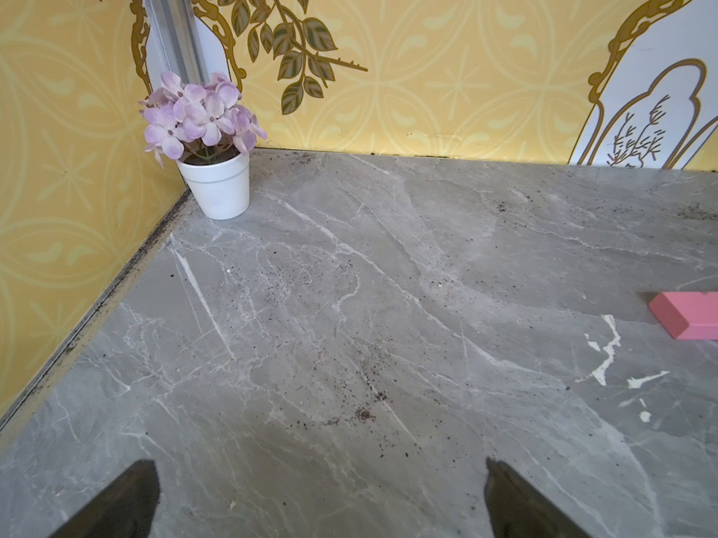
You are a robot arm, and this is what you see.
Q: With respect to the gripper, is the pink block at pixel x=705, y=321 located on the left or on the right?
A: Looks like right.
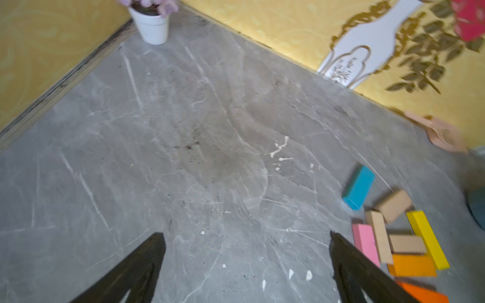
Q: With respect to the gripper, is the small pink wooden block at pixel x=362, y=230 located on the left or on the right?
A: Looks like right.
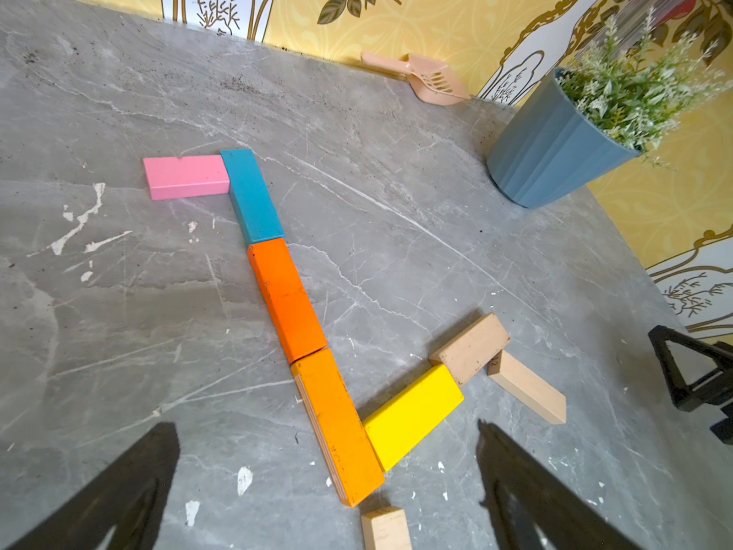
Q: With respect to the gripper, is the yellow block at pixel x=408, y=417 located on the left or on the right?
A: Looks like right.
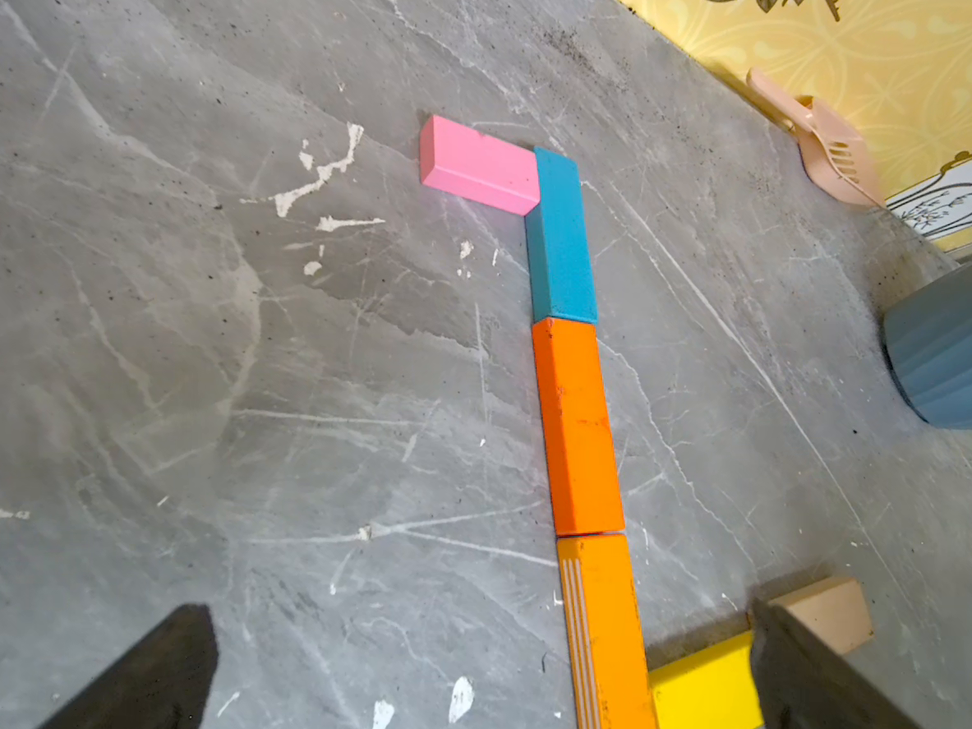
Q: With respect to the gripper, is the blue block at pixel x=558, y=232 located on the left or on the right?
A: Looks like right.
